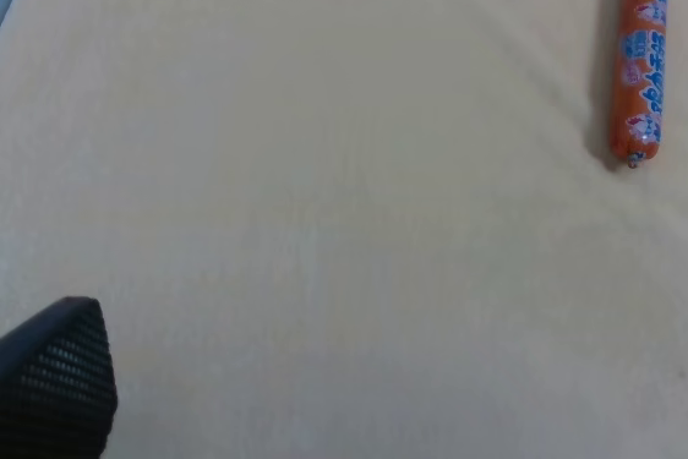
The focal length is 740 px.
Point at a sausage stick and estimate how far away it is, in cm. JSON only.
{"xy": [643, 55], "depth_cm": 43.6}
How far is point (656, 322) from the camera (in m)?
0.375
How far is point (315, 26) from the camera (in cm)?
47.7
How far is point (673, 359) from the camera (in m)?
0.365
